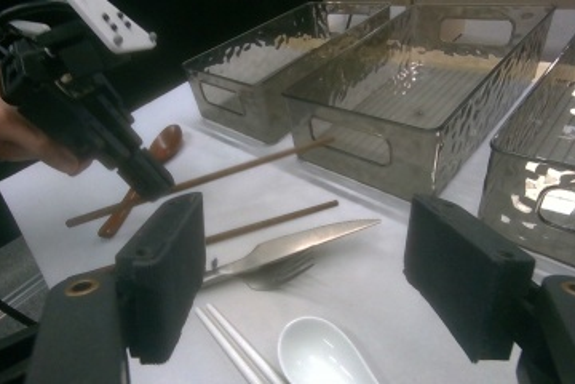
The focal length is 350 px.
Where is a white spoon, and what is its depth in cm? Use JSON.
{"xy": [320, 357], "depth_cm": 20.4}
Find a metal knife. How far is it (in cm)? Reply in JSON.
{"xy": [288, 245], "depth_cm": 26.6}
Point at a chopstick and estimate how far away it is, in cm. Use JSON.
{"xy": [254, 370], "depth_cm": 21.9}
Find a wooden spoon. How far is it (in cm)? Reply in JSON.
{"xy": [165, 148], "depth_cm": 42.6}
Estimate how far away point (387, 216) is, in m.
0.289
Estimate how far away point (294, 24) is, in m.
0.553
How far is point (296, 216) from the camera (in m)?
0.312
